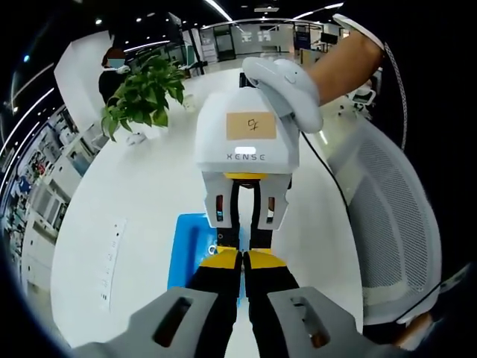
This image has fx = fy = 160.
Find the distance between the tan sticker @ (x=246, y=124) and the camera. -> ~77 millimeters
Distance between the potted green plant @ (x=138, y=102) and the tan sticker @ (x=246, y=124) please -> ~551 millimeters
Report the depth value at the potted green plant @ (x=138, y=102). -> ~413 millimeters
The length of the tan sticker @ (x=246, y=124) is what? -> ~25 millimeters
